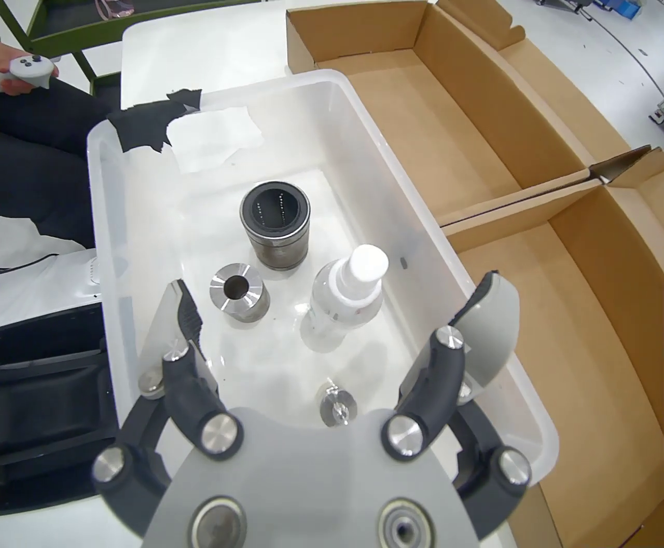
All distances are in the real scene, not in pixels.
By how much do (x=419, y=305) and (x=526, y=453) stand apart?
103 millimetres

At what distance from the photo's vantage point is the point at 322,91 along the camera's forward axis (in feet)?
0.661

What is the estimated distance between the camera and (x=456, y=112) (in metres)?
0.328

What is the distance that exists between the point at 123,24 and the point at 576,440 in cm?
116.7

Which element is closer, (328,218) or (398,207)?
(398,207)

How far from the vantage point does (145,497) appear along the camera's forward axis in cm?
5.7

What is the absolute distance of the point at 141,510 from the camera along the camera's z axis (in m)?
0.055

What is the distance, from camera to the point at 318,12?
29.2cm

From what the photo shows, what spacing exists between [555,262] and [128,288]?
0.389 metres

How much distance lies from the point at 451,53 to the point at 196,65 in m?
0.354

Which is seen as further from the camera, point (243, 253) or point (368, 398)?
point (243, 253)

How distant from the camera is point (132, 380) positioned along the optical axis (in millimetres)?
116

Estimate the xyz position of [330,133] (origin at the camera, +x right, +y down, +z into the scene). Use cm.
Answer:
(0.5, -12.4, 23.4)

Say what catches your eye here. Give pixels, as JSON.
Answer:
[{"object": "clear bin", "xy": [520, 373]}]

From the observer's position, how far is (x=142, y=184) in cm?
21.1

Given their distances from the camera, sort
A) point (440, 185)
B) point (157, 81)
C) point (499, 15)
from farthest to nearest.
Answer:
point (499, 15), point (157, 81), point (440, 185)

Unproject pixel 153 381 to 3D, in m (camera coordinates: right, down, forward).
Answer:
(-0.057, 0.039, 0.080)

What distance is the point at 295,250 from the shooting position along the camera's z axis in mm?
200
